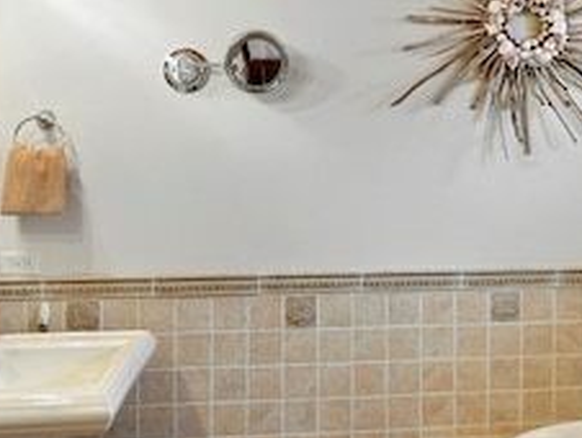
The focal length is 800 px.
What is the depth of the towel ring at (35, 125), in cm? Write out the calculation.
Edge pixels: (11, 133), (65, 134)
Actual size ≈ 16.3 cm
Apparent size = sqrt((65 - 11)^2 + (134 - 133)^2) = 54 px
Distance = focal length * actual size / apparent size = 800 * 16.3 / 54 = 241.5 cm
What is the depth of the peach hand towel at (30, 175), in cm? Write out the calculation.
Edge pixels: (35, 145), (35, 216)
Actual size ≈ 20.8 cm
Apparent size = 216 - 145 = 71 px
Distance = focal length * actual size / apparent size = 800 * 20.8 / 71 = 234.4 cm
